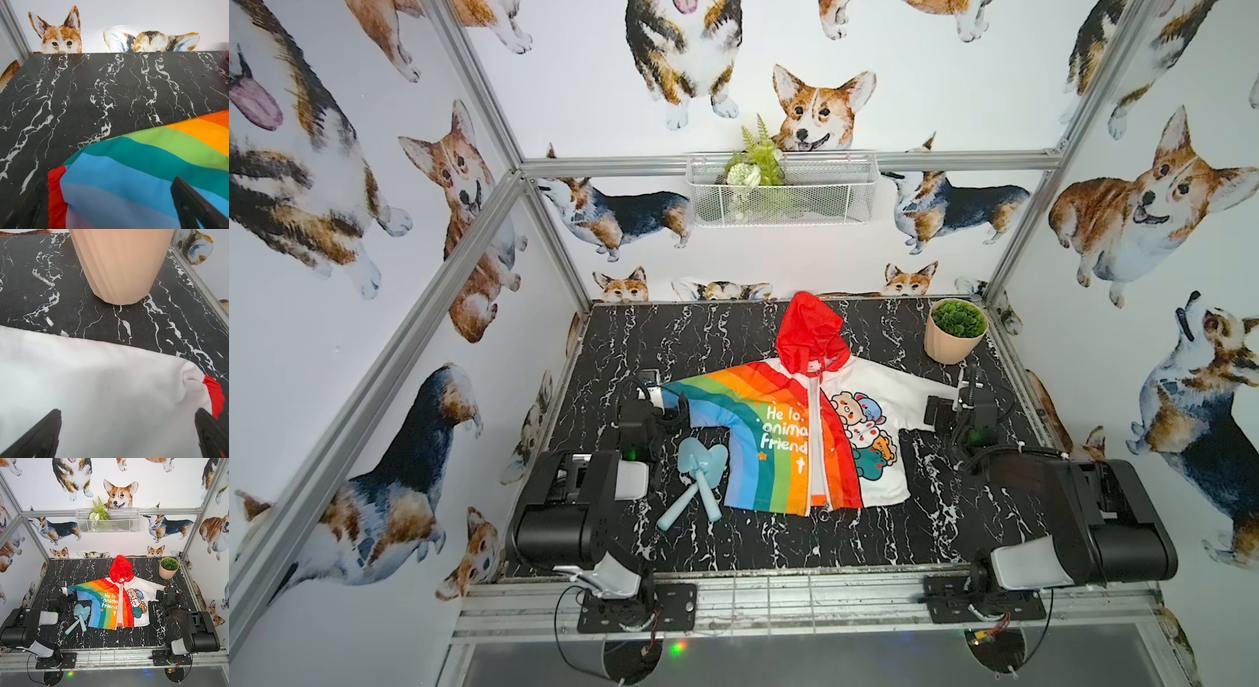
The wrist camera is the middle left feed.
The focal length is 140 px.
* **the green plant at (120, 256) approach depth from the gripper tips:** 9.9 cm
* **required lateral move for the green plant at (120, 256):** left
